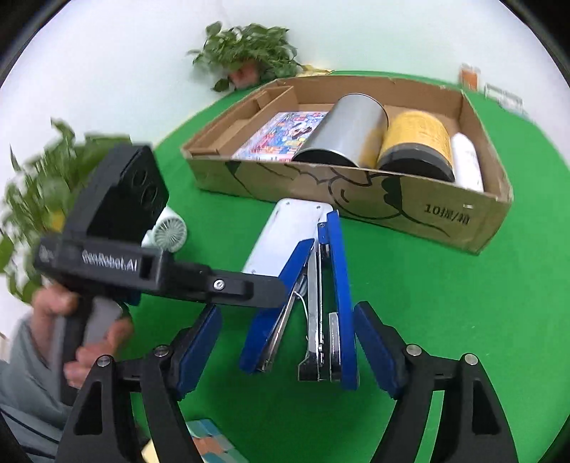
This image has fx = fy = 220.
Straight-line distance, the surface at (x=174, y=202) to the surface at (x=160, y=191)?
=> 23.7 centimeters
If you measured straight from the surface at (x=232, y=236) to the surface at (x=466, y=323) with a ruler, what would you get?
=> 27.7 centimeters
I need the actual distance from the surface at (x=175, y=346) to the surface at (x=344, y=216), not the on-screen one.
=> 21.0 centimeters
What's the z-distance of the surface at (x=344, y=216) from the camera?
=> 23.8 centimeters
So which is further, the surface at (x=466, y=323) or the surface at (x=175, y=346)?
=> the surface at (x=466, y=323)
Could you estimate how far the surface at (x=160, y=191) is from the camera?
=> 15.1 centimeters
